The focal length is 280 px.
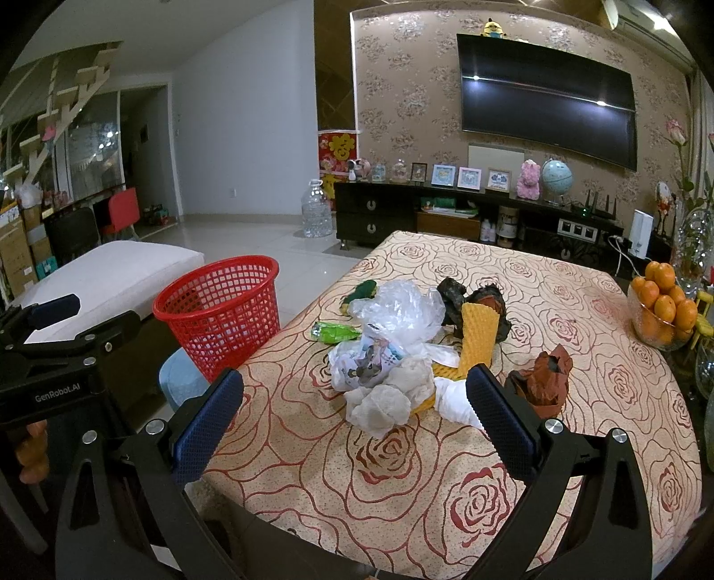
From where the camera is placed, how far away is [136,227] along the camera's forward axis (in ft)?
10.406

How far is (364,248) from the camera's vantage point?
1751 mm

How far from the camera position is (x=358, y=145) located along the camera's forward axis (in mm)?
1805

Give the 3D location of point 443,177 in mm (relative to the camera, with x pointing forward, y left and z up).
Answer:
(1339, -483, 627)

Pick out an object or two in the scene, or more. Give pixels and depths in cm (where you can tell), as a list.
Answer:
- large water bottle (317, 214)
- printed bag (366, 362): 26.0 cm
- brown crumpled paper (544, 377): 20.2 cm
- rose-patterned table (401, 468): 19.6 cm
- clear plastic bag (401, 307)
- green wrapper (335, 333): 31.8 cm

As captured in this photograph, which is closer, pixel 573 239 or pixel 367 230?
pixel 573 239

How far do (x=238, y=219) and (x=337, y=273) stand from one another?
1803 mm

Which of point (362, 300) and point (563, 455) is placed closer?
point (563, 455)

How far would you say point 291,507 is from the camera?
16.4 cm

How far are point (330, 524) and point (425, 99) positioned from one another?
201.1cm

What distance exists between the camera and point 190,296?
42.6 centimetres

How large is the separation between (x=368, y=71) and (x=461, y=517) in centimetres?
220.6

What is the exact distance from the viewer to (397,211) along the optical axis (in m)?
1.480

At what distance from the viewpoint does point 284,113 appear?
1.924 metres

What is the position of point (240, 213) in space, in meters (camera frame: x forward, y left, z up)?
(2.665, 1.204, 0.845)

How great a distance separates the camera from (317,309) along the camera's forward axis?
0.418 meters

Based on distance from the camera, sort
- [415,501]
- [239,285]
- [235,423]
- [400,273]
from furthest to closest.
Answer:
1. [400,273]
2. [239,285]
3. [235,423]
4. [415,501]

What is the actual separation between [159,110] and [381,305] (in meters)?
4.341
